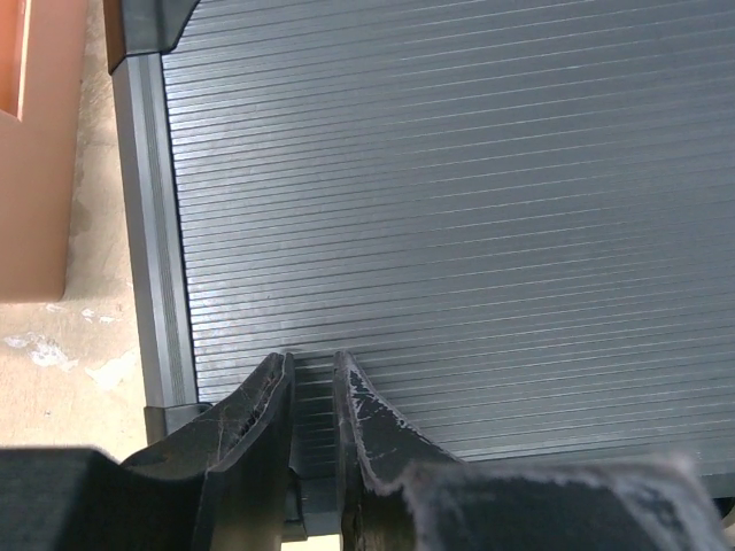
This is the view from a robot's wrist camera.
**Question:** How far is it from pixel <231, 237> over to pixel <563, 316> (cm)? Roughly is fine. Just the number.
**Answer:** 10

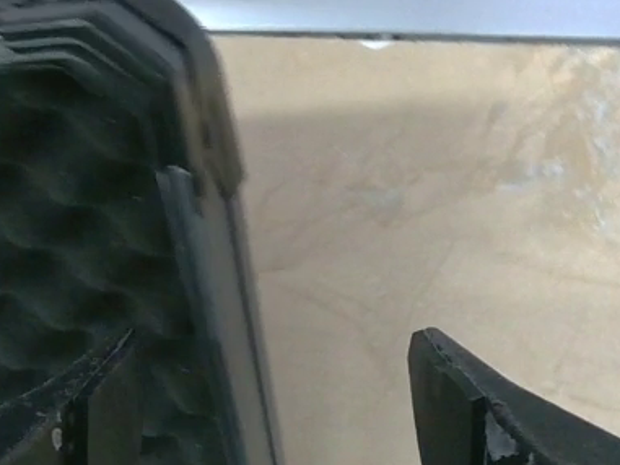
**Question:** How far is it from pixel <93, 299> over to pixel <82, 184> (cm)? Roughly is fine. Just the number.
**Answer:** 3

